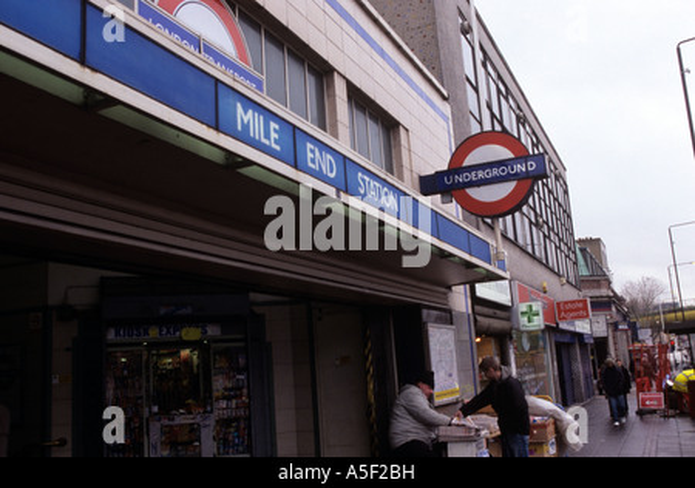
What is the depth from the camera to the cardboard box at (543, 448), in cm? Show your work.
Edges: (528, 446), (556, 446)
Real span across the view ≈ 36.8 cm
Apparent span = 556 - 528 = 28 px
Focal length ≈ 630 px
Depth = focal length × real span / apparent span = 630 × 36.8 / 28 = 828.0 cm
